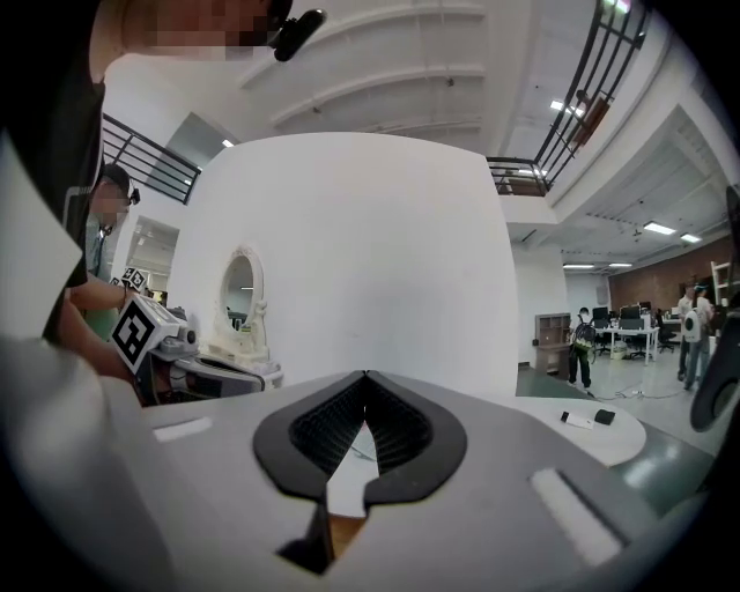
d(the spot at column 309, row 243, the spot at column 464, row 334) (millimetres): 979
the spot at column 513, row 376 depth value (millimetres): 626
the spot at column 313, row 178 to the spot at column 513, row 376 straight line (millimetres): 1668
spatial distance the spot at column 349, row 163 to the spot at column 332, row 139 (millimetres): 393
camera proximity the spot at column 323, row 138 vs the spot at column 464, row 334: spot at column 464, row 334
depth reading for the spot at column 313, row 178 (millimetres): 1093
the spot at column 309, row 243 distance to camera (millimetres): 1019
